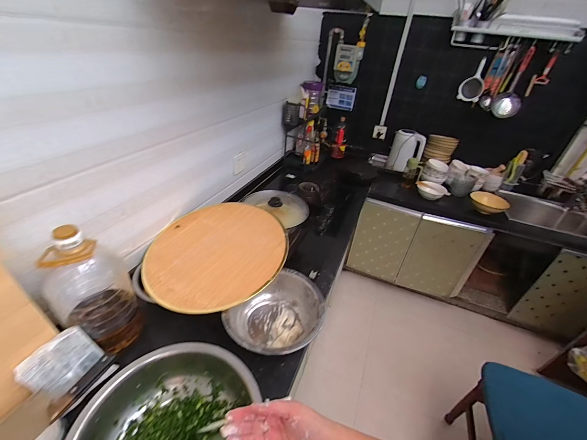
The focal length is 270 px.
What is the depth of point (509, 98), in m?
1.36
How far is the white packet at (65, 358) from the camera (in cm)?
58.7
